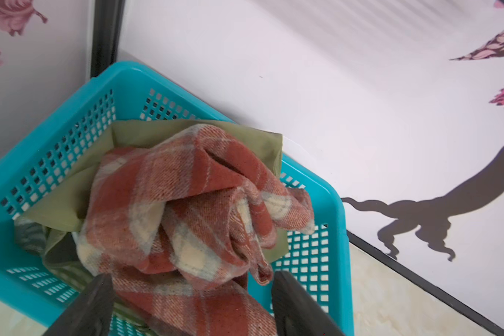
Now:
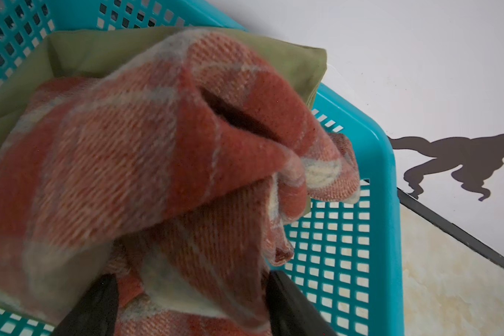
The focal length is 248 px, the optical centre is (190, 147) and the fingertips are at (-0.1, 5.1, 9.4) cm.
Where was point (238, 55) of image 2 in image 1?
[219, 134]
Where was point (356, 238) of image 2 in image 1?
[319, 267]
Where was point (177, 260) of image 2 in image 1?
[191, 224]
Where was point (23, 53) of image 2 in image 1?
[98, 133]
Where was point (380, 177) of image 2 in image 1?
[334, 222]
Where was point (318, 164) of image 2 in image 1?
[273, 197]
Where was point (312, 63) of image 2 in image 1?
[273, 142]
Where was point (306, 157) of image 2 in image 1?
[264, 191]
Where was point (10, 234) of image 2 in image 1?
[120, 206]
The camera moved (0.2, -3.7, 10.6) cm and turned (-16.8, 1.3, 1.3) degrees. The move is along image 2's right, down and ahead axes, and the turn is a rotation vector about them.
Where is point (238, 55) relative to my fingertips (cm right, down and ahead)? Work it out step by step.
Same point in image 1: (219, 134)
Lens distortion: small, but non-square pixels can throw off triangulation
Depth ≈ 8.6 cm
Right of the camera ≈ 1.7 cm
Down from the camera ≈ -3.0 cm
Offset = (right, down, depth) - fingertips = (1.7, -3.0, 8.6) - (-0.1, 5.1, 9.4) = (1.8, -8.1, -0.8) cm
Is that point where the fingertips would close? no
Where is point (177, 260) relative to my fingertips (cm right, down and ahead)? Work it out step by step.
Same point in image 1: (191, 224)
Lens distortion: small
Without the rotation = (191, 224) rotated by (16.8, -1.3, -1.3) degrees = (186, 149)
Disparity in y = 149 - 260 = -111 px
Pixels from centre = 149 - 147 = 2 px
Depth = (focal length · move down - pixels from centre · move ahead) / disparity = (248 · (-3.7) - 2 · 10.6) / (-111) = (-917.6 - 21.2) / (-111) = -938.8 / (-111) = 8.5 cm
Right of the camera ≈ -0.4 cm
Down from the camera ≈ 3.6 cm
Offset = (right, down, depth) - fingertips = (-0.4, 3.6, 8.5) - (-0.1, 5.1, 9.4) = (-0.3, -1.5, -0.9) cm
Is that point where the fingertips would close? maybe
